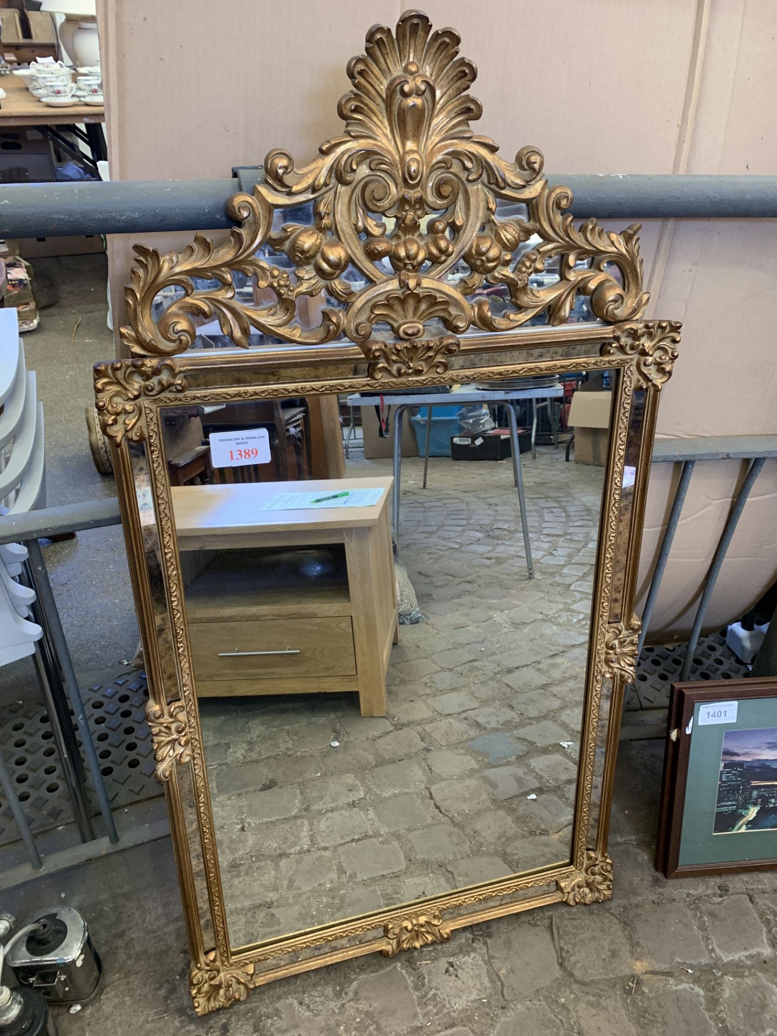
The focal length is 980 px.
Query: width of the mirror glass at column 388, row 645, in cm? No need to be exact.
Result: 63 cm
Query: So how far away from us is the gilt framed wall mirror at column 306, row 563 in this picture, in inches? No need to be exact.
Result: 56 in
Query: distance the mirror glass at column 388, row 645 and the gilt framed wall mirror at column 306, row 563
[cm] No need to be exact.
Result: 21 cm
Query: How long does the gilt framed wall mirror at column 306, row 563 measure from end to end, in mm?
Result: 1386 mm
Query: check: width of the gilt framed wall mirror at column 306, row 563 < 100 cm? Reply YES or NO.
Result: YES
